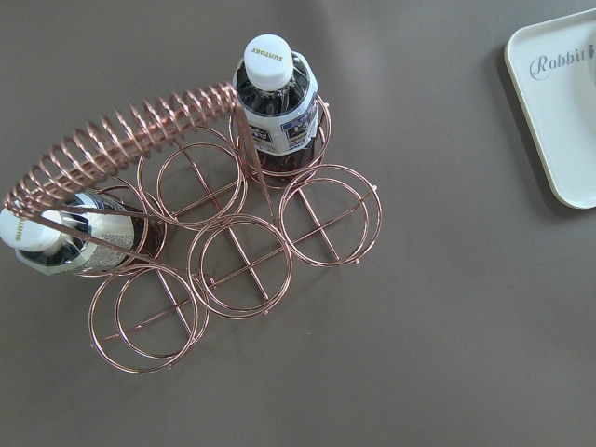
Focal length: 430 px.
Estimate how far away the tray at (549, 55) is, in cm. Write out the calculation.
Physical size ≈ 19.7 cm
Opposite edges: (550, 20), (550, 183)
Size in the image = 183 - 20 = 163 px
Depth = focal length · physical size / size in the image = 430 · 19.7 / 163 = 52.0 cm
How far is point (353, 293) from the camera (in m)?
0.472
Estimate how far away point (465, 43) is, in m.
0.509
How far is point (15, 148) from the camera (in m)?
0.473
